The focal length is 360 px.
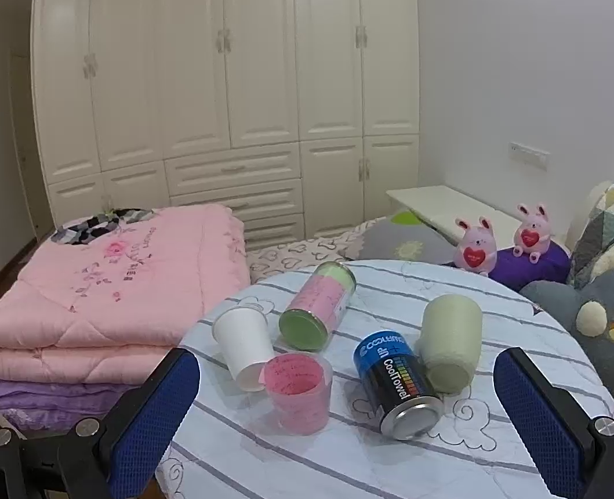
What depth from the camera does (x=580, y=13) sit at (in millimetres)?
789

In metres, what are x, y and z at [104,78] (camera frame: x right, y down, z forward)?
(-1.147, -0.928, 1.588)

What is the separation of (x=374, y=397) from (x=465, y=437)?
10.6 cm

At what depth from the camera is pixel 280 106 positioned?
190.6 cm

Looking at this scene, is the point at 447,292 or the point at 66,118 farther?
the point at 66,118

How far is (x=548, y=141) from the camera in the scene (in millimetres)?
1151

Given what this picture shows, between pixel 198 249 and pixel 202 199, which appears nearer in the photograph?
pixel 198 249

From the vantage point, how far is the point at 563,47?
93.1 cm

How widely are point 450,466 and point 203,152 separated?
1.932 m

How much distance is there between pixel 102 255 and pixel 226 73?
119.0 centimetres

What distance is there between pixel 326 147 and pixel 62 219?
168.1 centimetres

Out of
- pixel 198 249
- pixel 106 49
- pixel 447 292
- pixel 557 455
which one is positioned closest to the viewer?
pixel 557 455

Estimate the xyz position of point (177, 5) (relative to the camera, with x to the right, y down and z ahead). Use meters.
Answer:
(-0.748, -1.314, 1.527)

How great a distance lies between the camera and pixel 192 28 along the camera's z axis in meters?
1.608

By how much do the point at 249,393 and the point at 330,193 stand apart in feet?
6.150

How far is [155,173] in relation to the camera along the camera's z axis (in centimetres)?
187.0

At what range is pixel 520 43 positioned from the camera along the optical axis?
114.6 cm

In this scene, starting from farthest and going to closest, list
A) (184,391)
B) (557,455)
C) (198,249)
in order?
(198,249)
(184,391)
(557,455)

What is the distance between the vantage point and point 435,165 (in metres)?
2.041

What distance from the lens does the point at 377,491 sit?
0.258m

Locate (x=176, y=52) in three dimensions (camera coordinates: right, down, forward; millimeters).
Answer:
(-735, -1056, 1641)

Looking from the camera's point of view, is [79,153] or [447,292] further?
[79,153]

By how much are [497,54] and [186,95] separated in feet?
5.241
